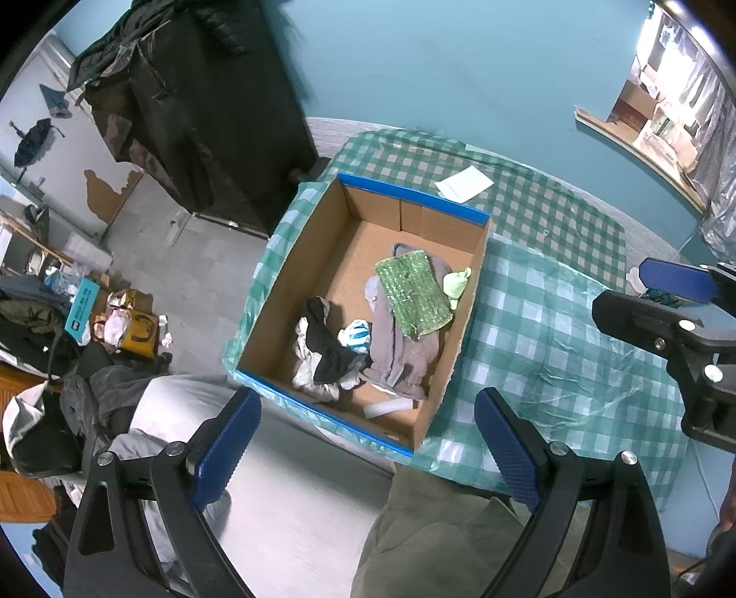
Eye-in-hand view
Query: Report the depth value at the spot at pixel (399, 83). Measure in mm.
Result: I'd say 710mm.
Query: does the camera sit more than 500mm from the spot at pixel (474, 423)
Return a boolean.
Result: False
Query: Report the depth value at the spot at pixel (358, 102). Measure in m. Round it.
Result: Estimated at 0.85m.
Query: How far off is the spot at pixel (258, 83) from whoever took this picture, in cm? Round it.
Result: Around 67cm.
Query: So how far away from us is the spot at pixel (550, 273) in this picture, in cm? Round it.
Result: 40cm.
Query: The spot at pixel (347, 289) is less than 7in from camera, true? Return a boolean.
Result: False
